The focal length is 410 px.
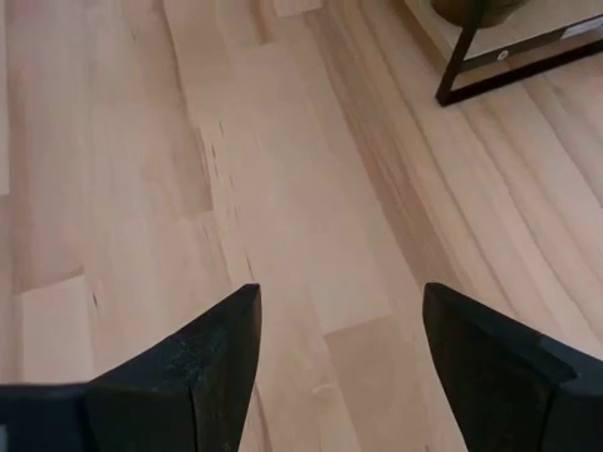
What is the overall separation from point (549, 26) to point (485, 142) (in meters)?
0.088

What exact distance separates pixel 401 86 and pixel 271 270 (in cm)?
18.0

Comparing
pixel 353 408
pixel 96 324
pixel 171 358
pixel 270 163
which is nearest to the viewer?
pixel 171 358

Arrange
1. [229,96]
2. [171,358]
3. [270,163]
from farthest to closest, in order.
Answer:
1. [229,96]
2. [270,163]
3. [171,358]

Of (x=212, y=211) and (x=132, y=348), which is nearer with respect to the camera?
(x=132, y=348)

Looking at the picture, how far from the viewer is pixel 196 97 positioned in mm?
324

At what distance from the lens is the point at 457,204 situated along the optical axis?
280 mm

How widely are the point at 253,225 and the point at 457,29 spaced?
19.5cm

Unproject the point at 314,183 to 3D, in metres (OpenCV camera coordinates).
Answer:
(0.010, -0.030, 0.290)

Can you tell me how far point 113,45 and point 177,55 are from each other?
0.191 feet

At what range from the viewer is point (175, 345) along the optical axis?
70 mm

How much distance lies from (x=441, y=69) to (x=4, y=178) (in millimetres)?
344

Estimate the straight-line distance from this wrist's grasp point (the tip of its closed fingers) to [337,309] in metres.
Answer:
0.149

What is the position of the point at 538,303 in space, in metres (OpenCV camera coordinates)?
(0.149, 0.048, 0.251)

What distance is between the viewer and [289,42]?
1.130 ft

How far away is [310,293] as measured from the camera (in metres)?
0.259

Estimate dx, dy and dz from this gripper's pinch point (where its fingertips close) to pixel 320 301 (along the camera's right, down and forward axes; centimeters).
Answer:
(0.0, 2.8, 14.7)

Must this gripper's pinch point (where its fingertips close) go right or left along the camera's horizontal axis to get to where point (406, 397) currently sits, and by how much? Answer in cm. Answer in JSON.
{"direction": "right", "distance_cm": 4.8}

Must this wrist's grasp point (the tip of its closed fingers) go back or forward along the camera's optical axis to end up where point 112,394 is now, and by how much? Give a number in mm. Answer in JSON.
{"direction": "back", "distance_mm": 69}

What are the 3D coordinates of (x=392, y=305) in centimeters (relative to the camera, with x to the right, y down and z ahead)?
(5.7, 5.0, 25.4)

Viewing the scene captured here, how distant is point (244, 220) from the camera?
280mm

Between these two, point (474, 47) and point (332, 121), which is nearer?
point (474, 47)

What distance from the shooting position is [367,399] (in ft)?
0.763

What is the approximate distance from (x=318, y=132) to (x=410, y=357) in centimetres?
17.1

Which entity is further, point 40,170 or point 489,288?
point 40,170

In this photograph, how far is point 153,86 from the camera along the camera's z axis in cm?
33.0

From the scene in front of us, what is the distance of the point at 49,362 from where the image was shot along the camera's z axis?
0.811 feet
